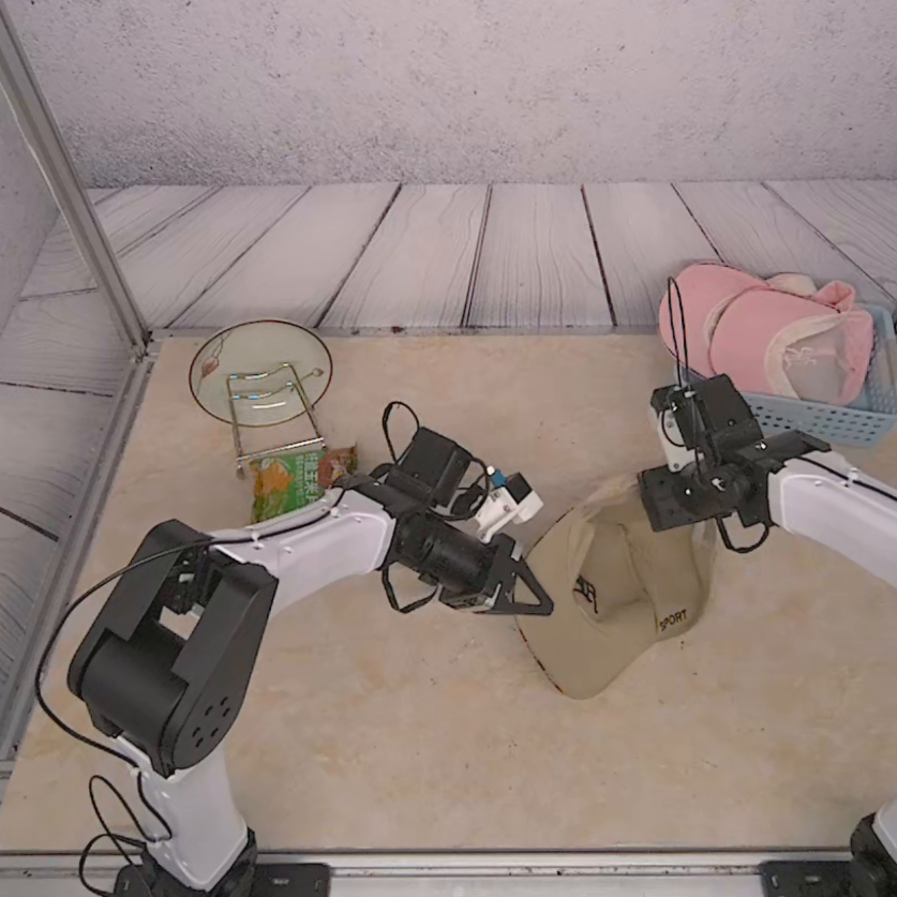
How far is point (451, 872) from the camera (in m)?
0.777
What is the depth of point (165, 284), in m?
1.204
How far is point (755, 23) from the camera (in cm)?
92.1
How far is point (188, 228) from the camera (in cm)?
113.1
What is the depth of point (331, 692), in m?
0.884
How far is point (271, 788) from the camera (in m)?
0.824
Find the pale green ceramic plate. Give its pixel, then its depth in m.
(259, 371), 1.011 m
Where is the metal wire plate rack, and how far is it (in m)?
(242, 453), 1.059 m
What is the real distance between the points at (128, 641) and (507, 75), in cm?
75.4
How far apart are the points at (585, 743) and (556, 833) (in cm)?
9.3
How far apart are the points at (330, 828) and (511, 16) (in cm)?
88.5
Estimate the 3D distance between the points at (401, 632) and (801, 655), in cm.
45.1
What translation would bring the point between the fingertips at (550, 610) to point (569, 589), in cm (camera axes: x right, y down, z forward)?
2.3, -1.4, 3.0
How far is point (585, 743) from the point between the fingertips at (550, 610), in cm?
15.0
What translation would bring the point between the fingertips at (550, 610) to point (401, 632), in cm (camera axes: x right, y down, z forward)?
-16.2, 5.1, 9.2
